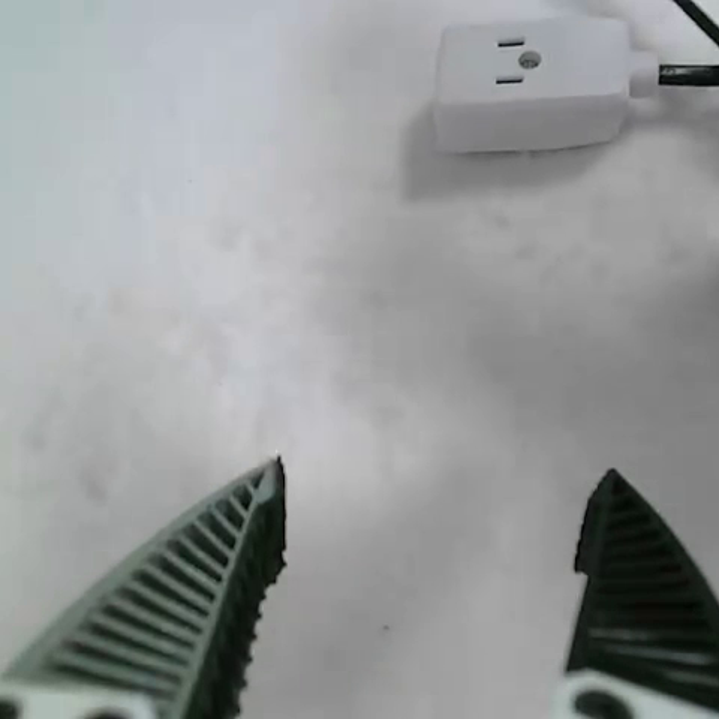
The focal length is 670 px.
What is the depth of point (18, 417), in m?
0.215
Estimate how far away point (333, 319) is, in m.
0.193
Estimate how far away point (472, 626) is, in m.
0.156
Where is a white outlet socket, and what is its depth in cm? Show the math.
Position in the image: (534, 83)
Endpoints: (436, 88), (631, 80)
Size in pixels = √((631 - 436)² + (88 - 80)²) = 195 px
Physical size ≈ 4.8 cm
Depth = focal length · physical size / size in pixels = 670 · 4.8 / 195 = 16.5 cm
